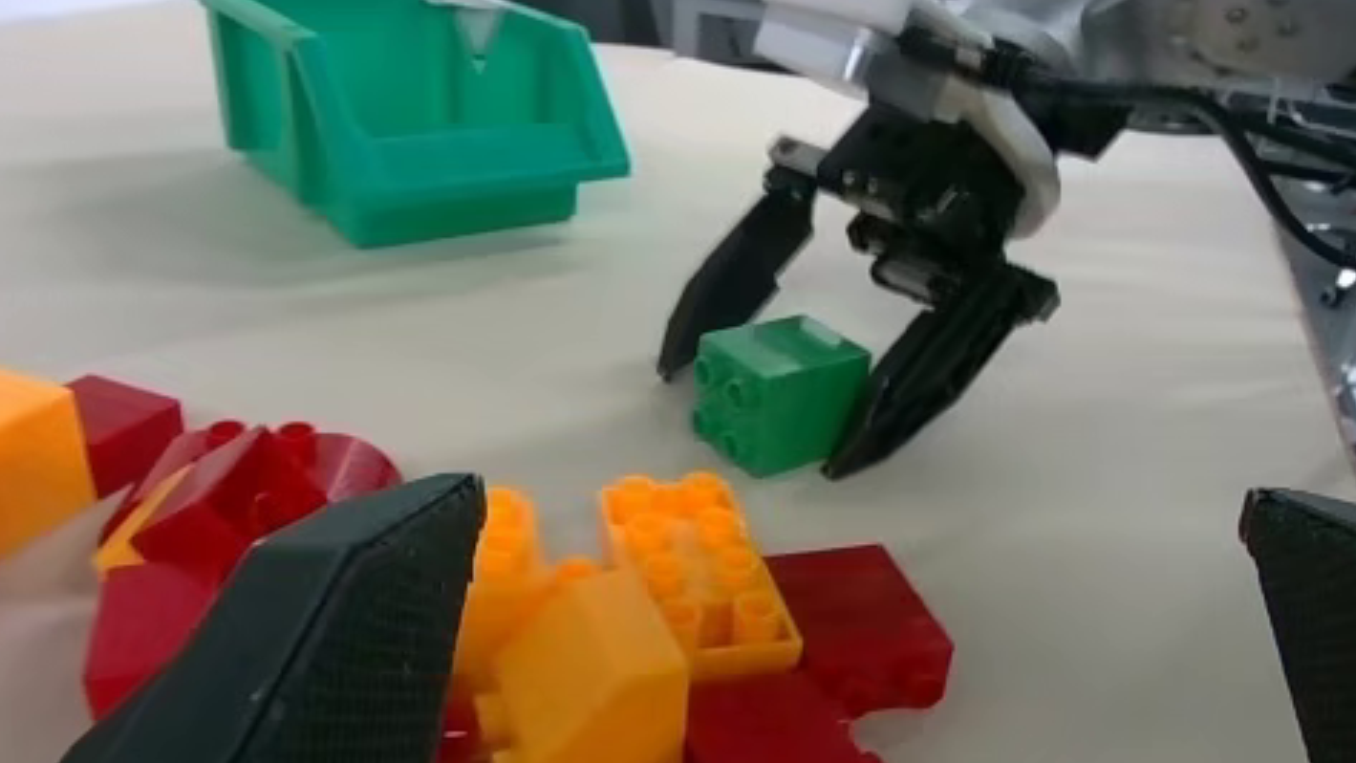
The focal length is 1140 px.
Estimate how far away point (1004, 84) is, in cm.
31.6
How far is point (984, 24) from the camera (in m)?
0.33
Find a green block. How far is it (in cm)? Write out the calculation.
Location: (781, 380)
Endpoints: (698, 354), (841, 426)
Span in the image = sqrt((841 - 698)^2 + (426 - 354)^2) = 160 px
Physical span ≈ 4.7 cm
Depth = focal length * physical span / span in the image = 1140 * 4.7 / 160 = 33.5 cm
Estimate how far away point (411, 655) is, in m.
0.08
